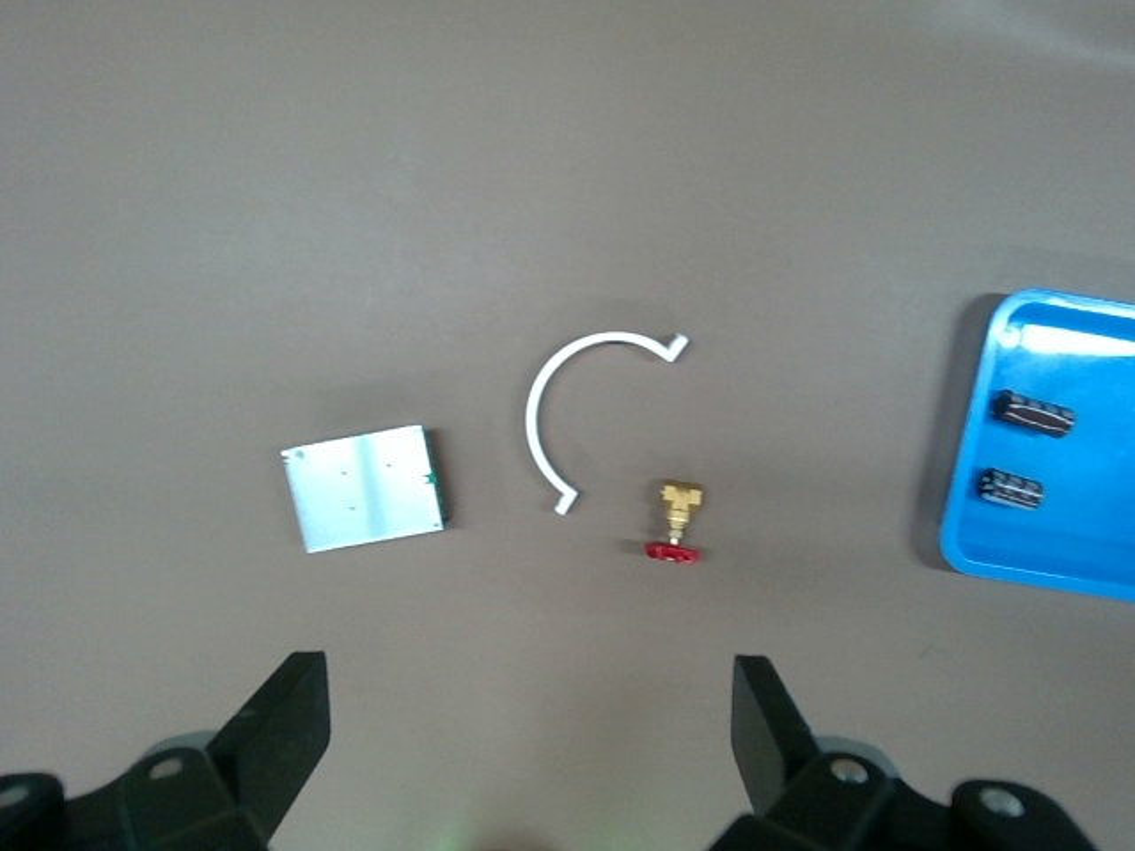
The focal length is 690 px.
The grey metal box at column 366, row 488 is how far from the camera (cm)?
Maybe 62.7 cm.

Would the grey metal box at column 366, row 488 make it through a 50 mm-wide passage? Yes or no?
No

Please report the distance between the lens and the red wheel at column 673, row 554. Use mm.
625 mm.

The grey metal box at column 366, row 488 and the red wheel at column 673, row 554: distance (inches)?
Just about 11.3 in.

